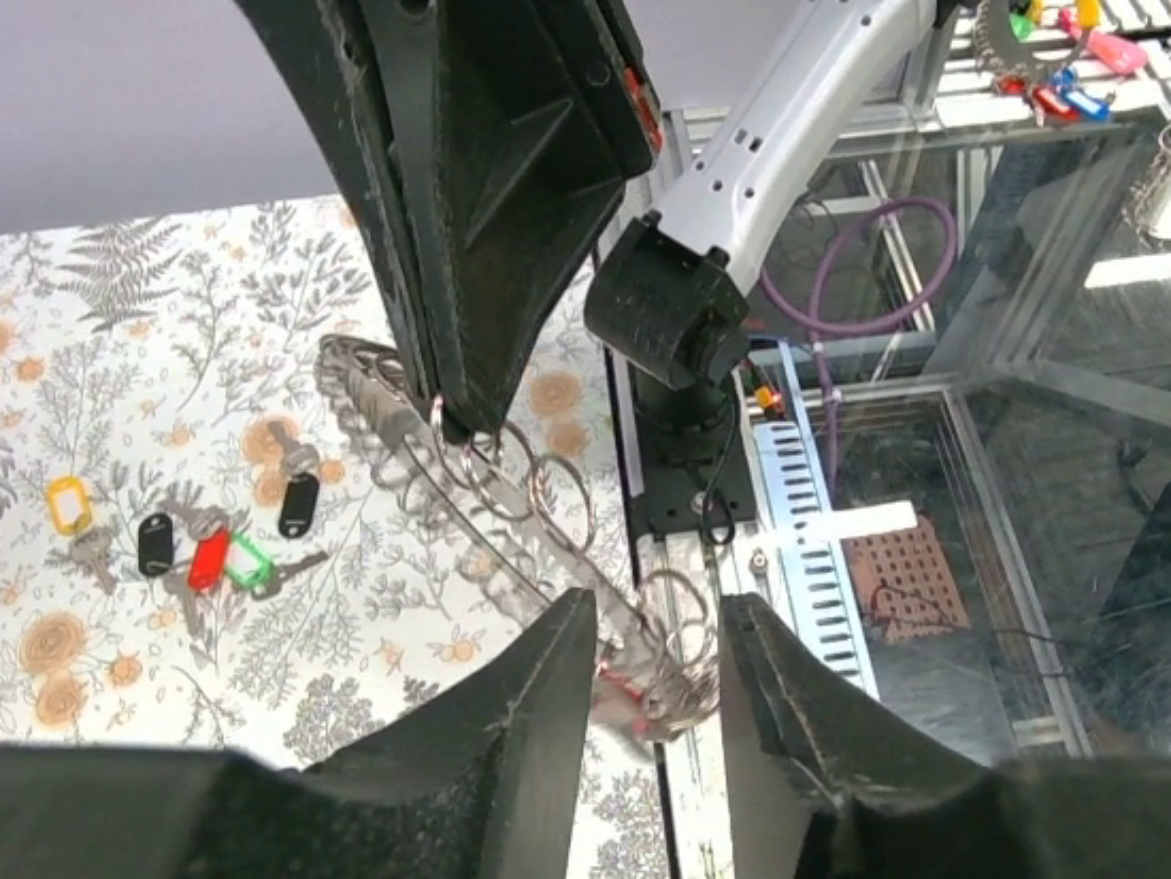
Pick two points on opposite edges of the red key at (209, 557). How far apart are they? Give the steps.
Physical span ≈ 4.1 cm
Edge pixels: (200, 589), (217, 530)
Span in pixels = √((217 − 200)² + (589 − 530)²) = 61 px
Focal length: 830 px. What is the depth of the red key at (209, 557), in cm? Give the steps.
Depth = focal length × physical span / span in pixels = 830 × 4.1 / 61 = 55.8 cm
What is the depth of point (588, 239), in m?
0.191
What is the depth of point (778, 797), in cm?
6.9
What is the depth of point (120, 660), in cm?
50.7
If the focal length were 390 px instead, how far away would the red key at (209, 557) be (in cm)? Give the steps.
Depth = focal length × physical span / span in pixels = 390 × 4.1 / 61 = 26.2 cm
